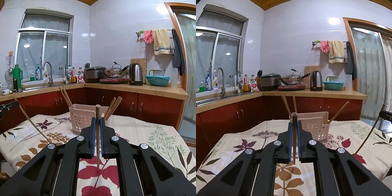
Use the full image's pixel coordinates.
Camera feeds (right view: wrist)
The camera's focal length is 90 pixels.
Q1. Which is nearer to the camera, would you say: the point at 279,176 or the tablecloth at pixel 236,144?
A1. The point at 279,176.

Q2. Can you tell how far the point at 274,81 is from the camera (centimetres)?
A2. ~121.8 cm.

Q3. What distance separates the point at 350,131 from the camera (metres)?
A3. ~0.471 m.

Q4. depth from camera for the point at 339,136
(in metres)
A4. ~0.443 m.

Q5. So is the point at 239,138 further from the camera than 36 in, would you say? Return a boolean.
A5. False

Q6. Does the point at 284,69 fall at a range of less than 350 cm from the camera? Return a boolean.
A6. True

